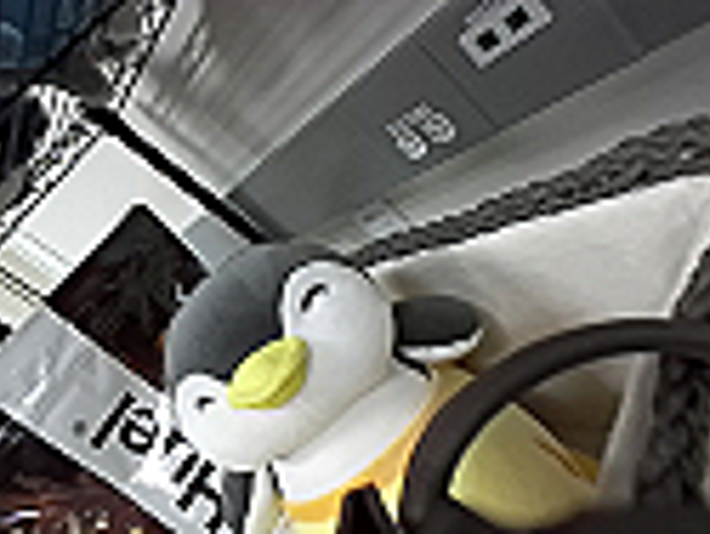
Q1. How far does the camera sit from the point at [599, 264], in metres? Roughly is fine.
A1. 0.23 m

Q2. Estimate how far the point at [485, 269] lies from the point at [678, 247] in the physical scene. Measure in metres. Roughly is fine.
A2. 0.08 m

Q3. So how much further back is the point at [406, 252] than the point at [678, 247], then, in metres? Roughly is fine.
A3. 0.07 m

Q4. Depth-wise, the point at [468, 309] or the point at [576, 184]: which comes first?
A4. The point at [576, 184]

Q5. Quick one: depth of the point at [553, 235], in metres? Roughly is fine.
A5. 0.23 m

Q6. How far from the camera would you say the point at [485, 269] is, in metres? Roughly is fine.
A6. 0.26 m

